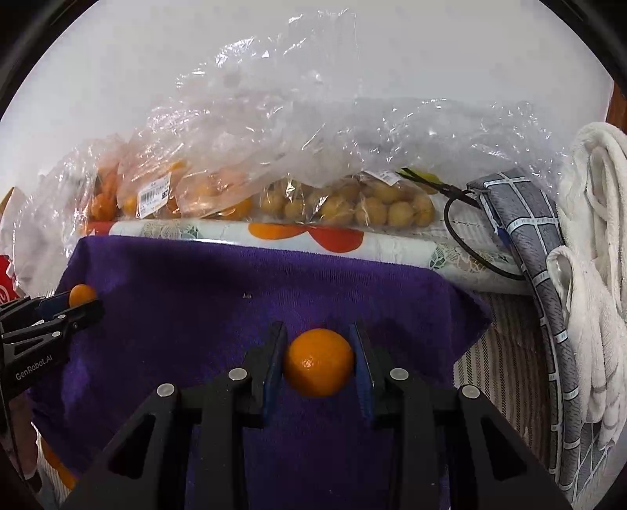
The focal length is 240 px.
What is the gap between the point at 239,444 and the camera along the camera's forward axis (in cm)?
5.0

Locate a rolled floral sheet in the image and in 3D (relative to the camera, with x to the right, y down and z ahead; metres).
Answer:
[274, 235], at (-0.030, -0.021, 0.161)

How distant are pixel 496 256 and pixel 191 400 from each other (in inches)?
8.33

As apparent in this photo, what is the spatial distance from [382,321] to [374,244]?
5.2cm

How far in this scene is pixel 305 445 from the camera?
0.11 metres

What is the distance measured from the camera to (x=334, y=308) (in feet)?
0.48

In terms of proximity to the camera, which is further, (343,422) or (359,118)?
(359,118)

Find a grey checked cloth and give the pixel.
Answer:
(525, 220)

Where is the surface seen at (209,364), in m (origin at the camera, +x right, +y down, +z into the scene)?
(-0.070, 0.062, 0.134)

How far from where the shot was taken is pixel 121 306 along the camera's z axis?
0.505 feet

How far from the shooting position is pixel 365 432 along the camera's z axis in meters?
0.11

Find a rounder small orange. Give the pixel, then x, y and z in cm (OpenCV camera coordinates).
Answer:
(318,362), at (0.0, 3.8, 9.2)

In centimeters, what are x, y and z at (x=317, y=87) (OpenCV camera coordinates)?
(-0.1, -14.0, 15.0)

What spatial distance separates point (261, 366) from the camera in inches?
3.26

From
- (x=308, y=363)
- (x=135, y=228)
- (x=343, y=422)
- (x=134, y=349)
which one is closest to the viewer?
(x=308, y=363)

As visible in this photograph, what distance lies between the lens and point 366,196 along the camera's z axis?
0.622ft

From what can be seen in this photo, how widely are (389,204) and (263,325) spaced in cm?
13.5

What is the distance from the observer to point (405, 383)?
7.1cm

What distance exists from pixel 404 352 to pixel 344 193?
0.420 feet

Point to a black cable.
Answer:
[463,243]

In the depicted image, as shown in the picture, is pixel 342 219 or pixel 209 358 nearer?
pixel 209 358
